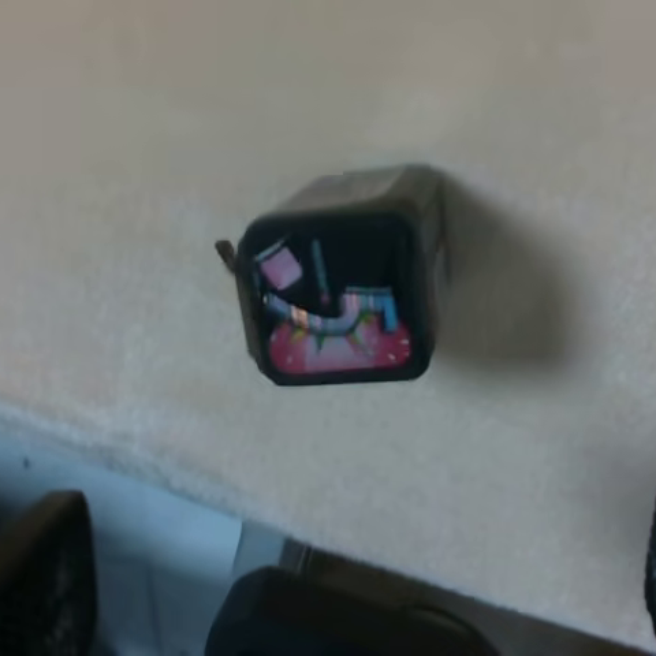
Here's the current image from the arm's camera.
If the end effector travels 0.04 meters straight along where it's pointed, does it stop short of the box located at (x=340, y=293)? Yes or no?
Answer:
Yes.
